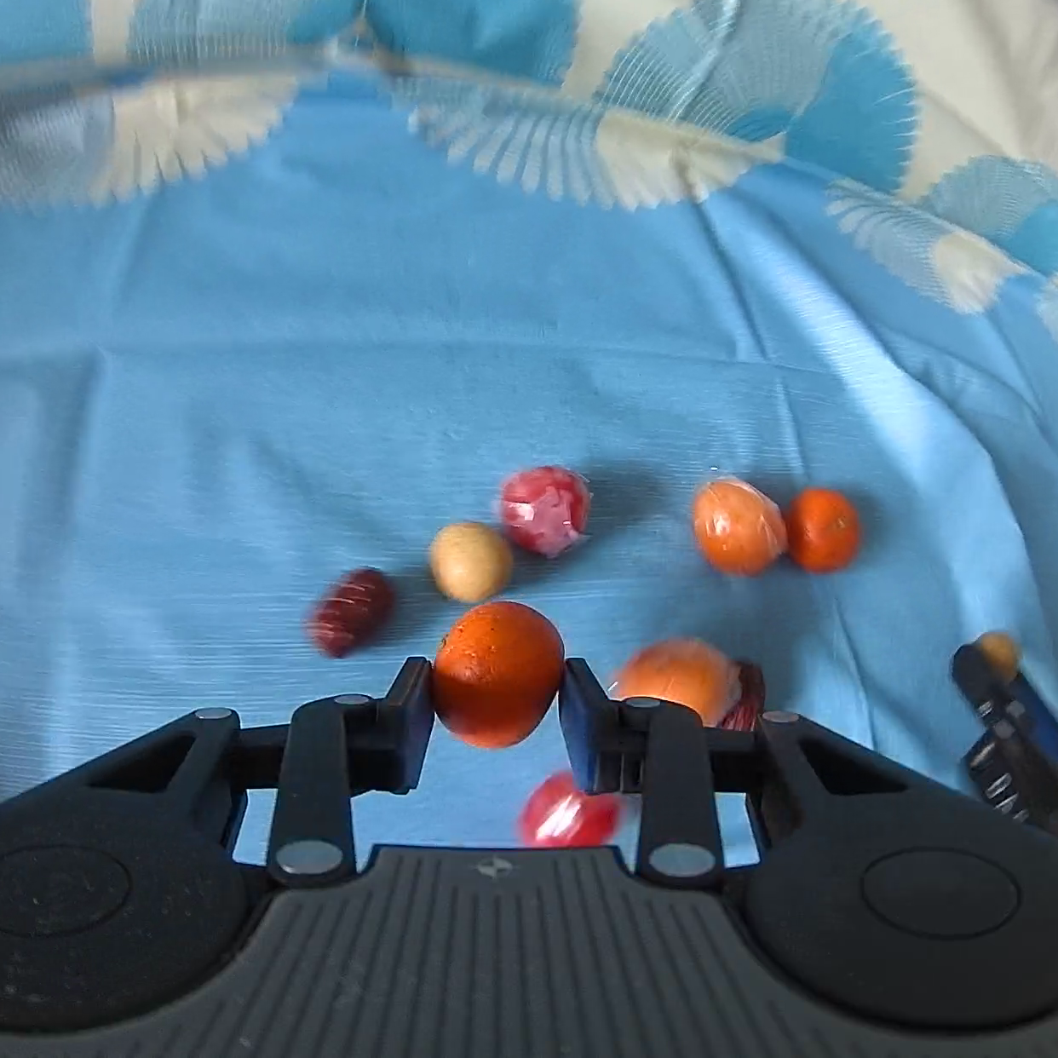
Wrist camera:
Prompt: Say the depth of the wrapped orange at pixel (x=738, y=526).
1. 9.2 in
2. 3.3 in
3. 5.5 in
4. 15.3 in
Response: 1. 9.2 in

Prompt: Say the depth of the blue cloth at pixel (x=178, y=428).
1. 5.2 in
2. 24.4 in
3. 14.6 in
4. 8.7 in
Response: 4. 8.7 in

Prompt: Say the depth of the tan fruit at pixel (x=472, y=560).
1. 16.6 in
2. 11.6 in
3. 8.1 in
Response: 3. 8.1 in

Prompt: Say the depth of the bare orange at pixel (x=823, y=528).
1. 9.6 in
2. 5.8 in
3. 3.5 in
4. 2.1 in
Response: 1. 9.6 in

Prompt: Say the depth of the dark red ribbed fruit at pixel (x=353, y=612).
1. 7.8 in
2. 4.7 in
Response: 1. 7.8 in

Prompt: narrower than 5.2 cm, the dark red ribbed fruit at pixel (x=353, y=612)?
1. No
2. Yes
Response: 2. Yes

